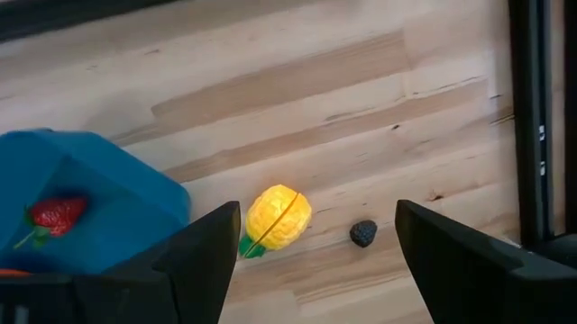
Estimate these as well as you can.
A bar sliding in from the left side of the image would reach which one last, the lemon or the small red strawberry at (x=55, y=214)?
Answer:
The lemon
Which direction, right or left as seen by the camera, moves the small red strawberry at (x=55, y=214) horizontally farther from the lemon?
Answer:
Left
